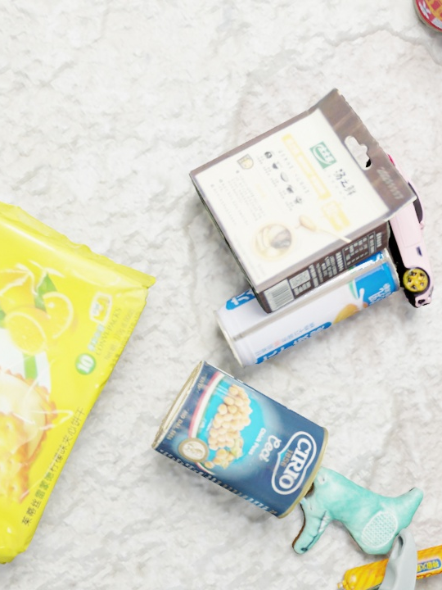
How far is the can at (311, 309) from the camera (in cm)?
56.7
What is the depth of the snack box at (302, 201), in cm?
53.8
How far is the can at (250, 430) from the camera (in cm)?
55.6
